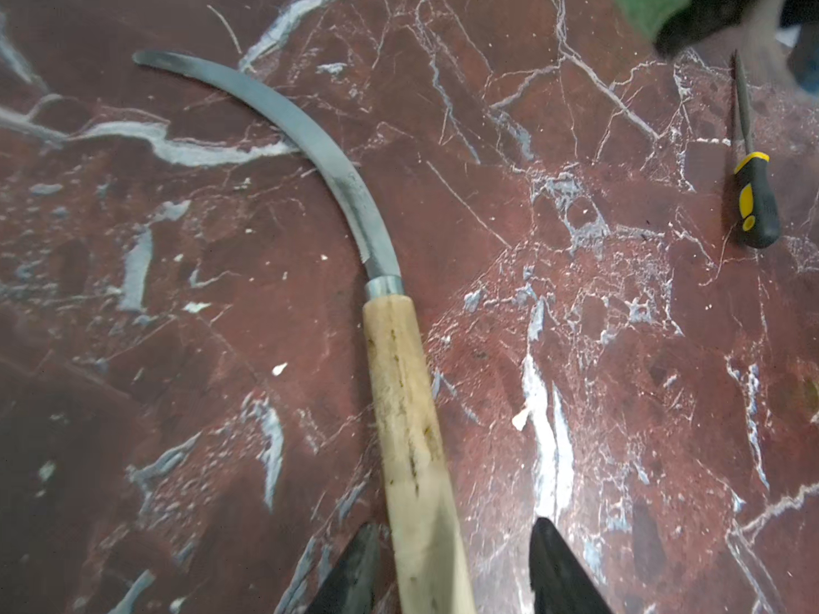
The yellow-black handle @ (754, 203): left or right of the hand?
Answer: Right
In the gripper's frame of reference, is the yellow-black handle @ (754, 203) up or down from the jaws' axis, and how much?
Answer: Up by 4.9 cm
